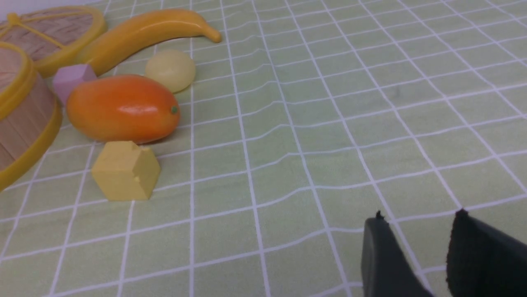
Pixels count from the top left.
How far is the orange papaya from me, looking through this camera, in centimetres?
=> 32.7
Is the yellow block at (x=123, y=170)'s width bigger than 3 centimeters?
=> Yes.
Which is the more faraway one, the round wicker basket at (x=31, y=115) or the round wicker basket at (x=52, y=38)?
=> round wicker basket at (x=52, y=38)
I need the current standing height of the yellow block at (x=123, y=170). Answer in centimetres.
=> 3.6
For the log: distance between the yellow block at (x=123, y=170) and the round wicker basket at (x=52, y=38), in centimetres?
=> 33.8
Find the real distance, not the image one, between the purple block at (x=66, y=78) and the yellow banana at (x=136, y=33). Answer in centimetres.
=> 12.2
